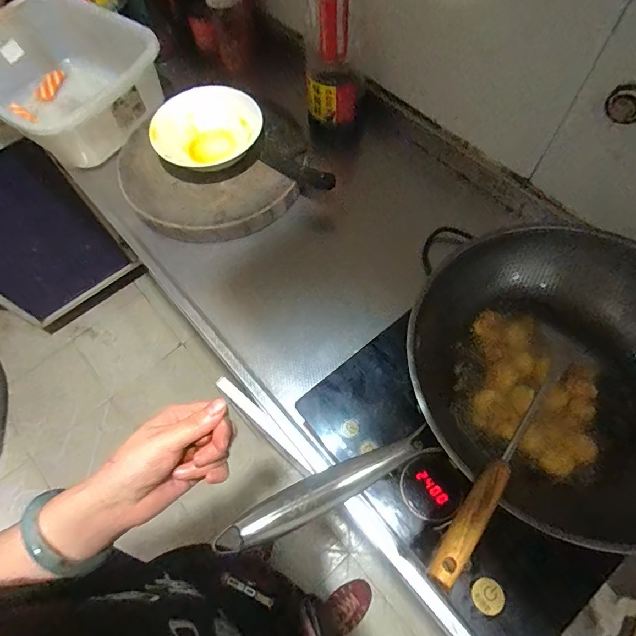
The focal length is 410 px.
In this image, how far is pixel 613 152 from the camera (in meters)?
0.58

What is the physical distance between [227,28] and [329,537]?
4.224ft

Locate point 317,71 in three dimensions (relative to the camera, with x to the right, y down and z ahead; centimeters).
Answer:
(-0.1, -41.0, 69.6)

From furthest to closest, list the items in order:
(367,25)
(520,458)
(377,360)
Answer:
(367,25) → (377,360) → (520,458)

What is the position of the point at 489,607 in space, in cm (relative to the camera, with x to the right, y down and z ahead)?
(16.4, 27.6, 39.4)

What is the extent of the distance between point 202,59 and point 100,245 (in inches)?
25.64

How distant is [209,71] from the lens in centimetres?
91.8

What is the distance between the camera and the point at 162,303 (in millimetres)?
1435

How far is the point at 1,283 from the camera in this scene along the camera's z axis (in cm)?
122.0

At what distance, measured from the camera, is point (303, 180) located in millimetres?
695

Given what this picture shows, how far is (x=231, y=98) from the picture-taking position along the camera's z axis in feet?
2.38

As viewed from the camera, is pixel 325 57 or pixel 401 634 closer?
pixel 325 57

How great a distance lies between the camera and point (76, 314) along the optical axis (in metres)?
1.45

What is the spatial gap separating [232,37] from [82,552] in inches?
37.63

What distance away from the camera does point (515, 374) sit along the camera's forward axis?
0.47 m

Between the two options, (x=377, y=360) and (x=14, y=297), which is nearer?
(x=377, y=360)

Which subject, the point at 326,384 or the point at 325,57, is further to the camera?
the point at 325,57

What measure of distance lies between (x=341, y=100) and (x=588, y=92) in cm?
37.2

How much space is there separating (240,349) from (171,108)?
43.6 centimetres

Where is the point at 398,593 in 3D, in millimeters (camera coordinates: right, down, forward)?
(220, 761, 1140)

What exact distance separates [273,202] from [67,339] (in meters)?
1.14

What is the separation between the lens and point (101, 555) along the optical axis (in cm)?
30.8

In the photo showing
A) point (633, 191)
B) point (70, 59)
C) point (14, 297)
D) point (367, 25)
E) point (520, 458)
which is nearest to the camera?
point (520, 458)
